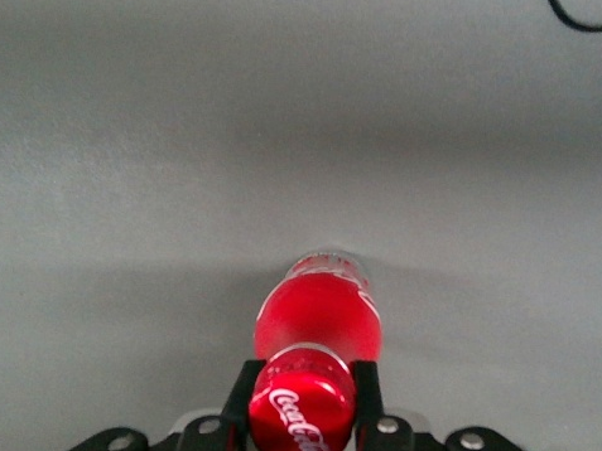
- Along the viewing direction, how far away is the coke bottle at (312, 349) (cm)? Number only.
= 13.1
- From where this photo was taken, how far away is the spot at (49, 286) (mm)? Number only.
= 315
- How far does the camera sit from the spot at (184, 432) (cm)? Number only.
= 10.9
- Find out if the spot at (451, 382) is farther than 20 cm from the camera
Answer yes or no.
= Yes.
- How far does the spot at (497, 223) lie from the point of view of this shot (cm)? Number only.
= 28.8
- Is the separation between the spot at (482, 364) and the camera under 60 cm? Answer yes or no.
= Yes.
